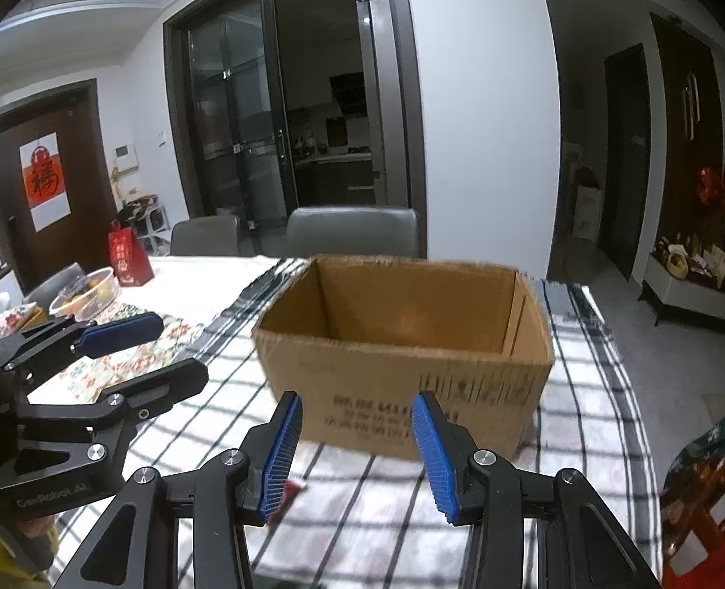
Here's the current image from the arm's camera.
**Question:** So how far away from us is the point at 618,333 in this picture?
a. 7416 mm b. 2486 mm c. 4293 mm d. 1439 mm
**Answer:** d

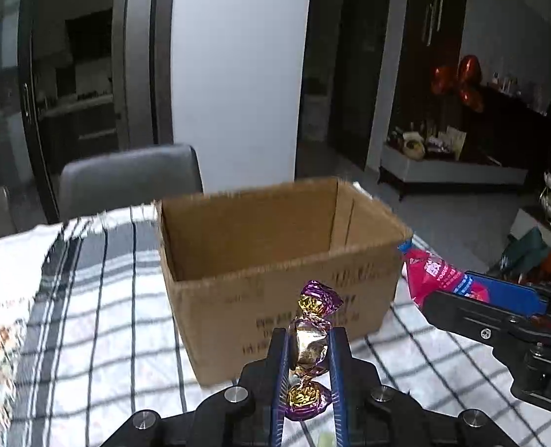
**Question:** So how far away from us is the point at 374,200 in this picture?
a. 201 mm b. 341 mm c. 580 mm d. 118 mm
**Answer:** b

